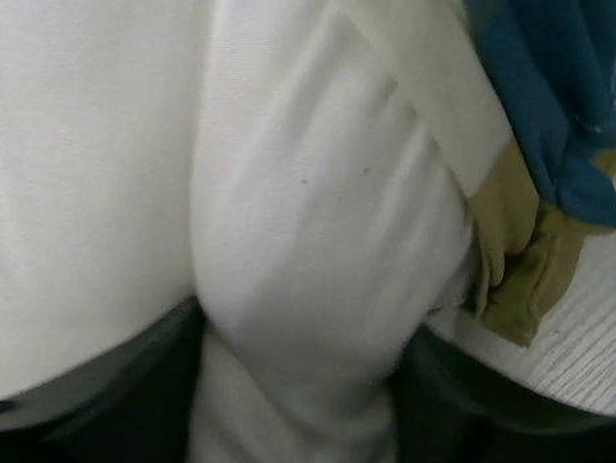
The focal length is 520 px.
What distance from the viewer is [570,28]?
0.117 metres

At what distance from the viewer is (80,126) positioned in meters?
0.146

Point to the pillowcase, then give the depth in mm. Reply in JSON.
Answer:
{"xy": [580, 68], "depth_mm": 121}

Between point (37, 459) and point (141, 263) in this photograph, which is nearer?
point (37, 459)

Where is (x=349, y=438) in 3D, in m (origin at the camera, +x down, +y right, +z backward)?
(0.048, 0.009, -0.119)

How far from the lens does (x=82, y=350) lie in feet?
0.499

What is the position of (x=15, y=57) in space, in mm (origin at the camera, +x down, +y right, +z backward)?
(-49, -83, -148)

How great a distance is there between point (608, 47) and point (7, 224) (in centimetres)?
17.1

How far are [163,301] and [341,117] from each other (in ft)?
0.248

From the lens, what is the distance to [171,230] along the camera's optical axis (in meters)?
0.143

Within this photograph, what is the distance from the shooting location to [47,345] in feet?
0.511

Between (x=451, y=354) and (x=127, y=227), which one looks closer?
(x=451, y=354)

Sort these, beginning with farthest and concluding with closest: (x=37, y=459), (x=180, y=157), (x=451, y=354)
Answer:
(x=180, y=157)
(x=451, y=354)
(x=37, y=459)

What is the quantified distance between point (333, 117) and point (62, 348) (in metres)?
0.109

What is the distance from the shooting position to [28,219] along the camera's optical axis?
154 millimetres

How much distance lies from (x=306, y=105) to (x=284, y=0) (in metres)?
0.022

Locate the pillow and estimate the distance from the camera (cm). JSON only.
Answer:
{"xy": [51, 161], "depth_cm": 15.0}

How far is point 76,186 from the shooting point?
0.147 m

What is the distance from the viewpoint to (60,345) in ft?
0.507
